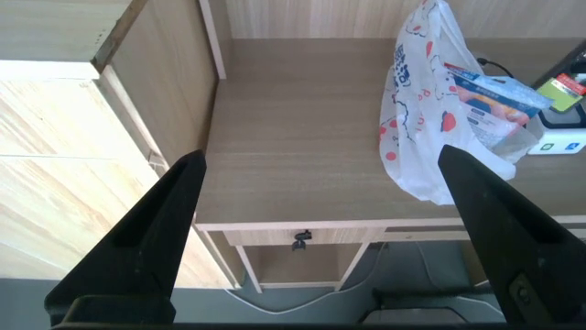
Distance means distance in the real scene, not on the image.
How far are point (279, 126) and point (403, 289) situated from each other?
849mm

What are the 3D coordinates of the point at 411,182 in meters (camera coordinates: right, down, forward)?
(0.189, 0.015, 0.470)

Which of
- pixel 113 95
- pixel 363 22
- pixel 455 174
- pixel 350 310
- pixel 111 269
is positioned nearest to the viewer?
pixel 111 269

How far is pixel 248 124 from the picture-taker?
0.576 metres

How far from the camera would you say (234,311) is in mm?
1062

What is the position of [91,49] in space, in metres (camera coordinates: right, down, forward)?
(-0.184, -0.114, 0.279)

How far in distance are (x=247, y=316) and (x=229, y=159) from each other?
746mm

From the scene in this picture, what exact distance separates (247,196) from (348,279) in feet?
2.530

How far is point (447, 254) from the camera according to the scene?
3.831ft

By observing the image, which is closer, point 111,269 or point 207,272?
point 111,269

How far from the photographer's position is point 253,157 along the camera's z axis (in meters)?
0.534

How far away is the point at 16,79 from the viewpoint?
0.953ft

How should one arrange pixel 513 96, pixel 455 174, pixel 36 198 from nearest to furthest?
pixel 455 174 < pixel 513 96 < pixel 36 198

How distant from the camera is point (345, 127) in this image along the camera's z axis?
57.5 cm

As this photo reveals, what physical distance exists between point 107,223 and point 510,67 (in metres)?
0.922

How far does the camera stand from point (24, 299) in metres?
1.157

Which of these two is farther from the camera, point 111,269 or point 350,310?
point 350,310

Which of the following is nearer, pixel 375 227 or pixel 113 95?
pixel 113 95

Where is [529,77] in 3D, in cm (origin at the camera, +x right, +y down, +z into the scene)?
(53.3, -21.4, 66.7)

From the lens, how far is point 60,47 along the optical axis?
28.3 centimetres

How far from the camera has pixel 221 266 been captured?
81.2 cm

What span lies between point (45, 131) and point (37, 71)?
10.3cm

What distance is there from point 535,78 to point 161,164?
78.6cm
